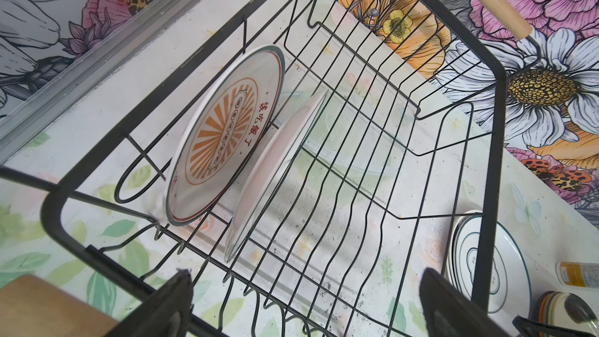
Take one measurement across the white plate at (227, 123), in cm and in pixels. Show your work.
Actual span ≈ 16.2 cm
Opposite edges: (171, 223), (273, 45)
Span in pixels = √((273 − 171)² + (223 − 45)²) = 205 px
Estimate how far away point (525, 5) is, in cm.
36.5
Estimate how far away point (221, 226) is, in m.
0.28
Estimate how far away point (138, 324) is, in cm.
6.0
